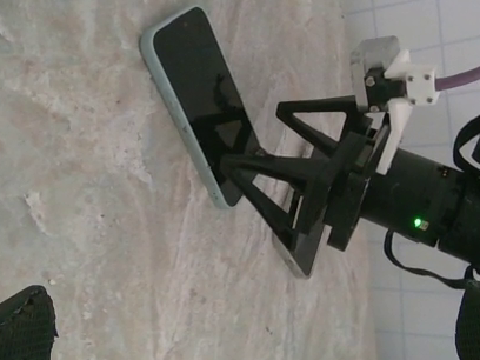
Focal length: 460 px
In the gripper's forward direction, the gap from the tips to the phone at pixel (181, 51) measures 24.8 centimetres.
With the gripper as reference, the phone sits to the left.
